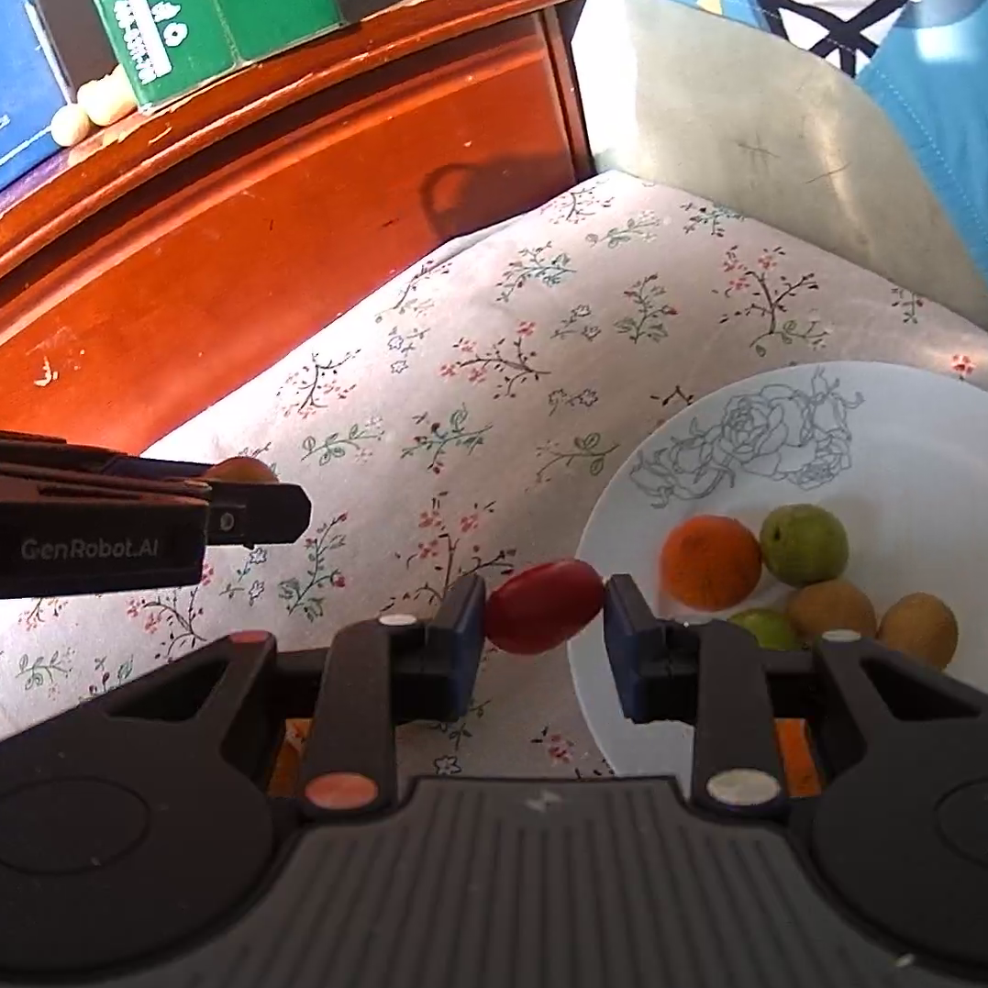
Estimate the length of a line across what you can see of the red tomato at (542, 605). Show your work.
Physical span ≈ 1.8 cm
Endpoints: (525, 570), (562, 643)
Span in the image = √((562 − 525)² + (643 − 570)²) = 82 px
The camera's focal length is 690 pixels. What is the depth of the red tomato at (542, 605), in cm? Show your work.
Distance from the camera = focal length × physical span / span in the image = 690 × 1.8 / 82 = 15.1 cm
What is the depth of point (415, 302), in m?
0.399
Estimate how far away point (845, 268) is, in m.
0.320
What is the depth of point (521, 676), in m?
0.228
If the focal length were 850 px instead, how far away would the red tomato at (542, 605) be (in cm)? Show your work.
Distance from the camera = focal length × physical span / span in the image = 850 × 1.8 / 82 = 18.7 cm
